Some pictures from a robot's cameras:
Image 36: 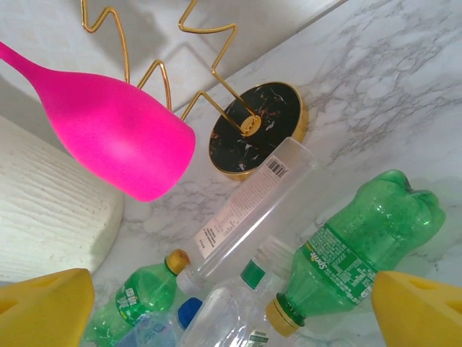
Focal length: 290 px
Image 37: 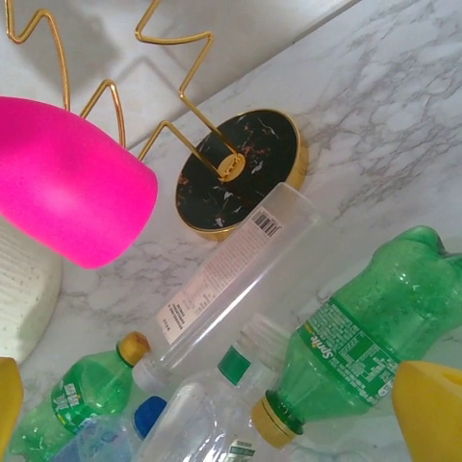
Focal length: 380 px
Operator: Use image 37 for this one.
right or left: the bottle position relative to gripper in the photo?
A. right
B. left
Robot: A. right
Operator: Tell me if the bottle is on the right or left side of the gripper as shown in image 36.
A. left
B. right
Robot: B. right
